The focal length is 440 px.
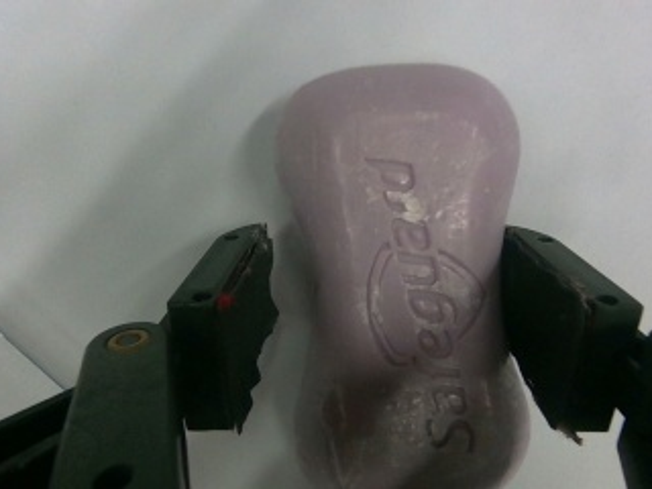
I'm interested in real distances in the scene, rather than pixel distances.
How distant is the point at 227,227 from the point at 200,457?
6.1 cm

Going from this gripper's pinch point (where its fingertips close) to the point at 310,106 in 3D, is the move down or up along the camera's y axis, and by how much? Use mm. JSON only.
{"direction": "up", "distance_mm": 32}

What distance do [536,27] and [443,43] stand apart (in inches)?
0.98

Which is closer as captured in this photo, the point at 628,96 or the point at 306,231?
the point at 306,231

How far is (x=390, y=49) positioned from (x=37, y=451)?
0.354 feet

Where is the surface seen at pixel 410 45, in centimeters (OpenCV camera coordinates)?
(2.2, -5.0, 11.1)

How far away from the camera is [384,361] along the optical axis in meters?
0.072

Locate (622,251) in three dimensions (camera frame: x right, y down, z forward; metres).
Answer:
(0.079, 0.002, 0.115)

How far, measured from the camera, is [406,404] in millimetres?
72

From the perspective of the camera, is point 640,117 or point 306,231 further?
point 640,117

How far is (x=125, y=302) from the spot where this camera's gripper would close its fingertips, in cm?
6.5

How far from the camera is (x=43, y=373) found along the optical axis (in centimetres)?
11.5

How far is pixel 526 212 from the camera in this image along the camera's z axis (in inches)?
4.48

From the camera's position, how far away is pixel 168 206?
0.371ft

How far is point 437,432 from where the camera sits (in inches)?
2.83

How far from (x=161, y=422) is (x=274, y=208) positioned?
6.7cm

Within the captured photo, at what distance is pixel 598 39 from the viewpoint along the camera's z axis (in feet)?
0.366

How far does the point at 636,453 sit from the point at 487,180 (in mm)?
46

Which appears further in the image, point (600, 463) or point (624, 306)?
point (600, 463)

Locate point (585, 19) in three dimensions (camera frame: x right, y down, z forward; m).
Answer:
(0.067, -0.058, 0.111)

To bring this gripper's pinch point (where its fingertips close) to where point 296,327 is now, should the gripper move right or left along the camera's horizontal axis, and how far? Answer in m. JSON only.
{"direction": "left", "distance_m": 0.021}

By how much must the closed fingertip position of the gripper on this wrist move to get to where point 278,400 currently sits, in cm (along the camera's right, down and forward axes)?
(-2.6, 3.3, 0.3)

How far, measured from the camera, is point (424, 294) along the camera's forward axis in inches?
2.83

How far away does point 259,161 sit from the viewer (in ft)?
0.369
